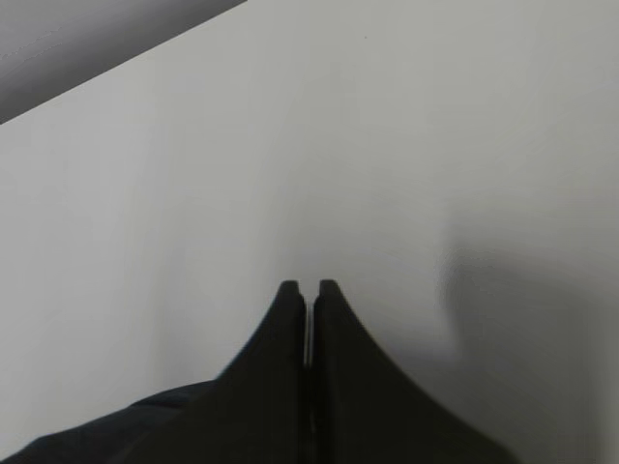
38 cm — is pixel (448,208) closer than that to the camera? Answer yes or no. yes
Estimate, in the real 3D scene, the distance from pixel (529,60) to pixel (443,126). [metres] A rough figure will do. 0.04 m
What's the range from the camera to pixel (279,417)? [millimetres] 65 mm
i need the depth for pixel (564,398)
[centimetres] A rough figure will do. 16 cm
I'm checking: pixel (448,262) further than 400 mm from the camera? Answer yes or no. no
